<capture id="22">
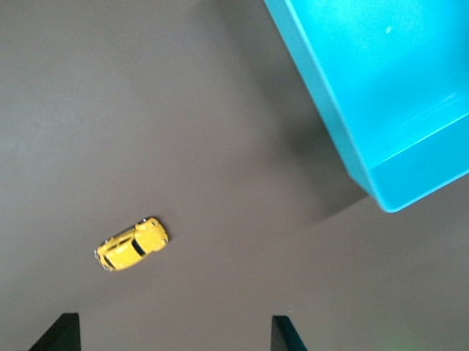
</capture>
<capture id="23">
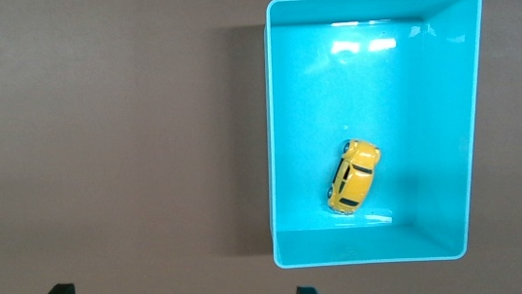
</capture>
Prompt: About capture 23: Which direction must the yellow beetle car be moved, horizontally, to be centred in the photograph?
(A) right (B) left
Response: B

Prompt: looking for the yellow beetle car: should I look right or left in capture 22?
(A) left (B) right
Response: A

